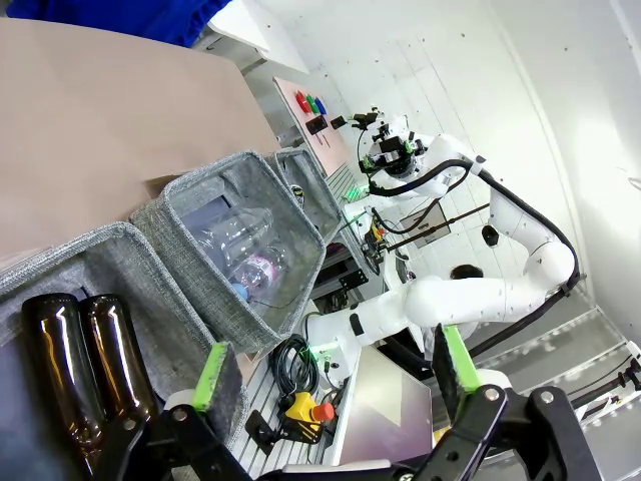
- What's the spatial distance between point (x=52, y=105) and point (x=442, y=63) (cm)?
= 369.2
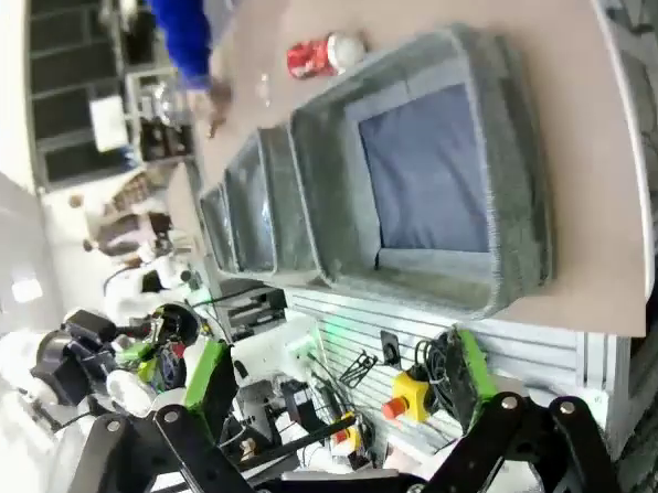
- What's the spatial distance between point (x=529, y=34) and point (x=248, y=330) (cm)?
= 262.8
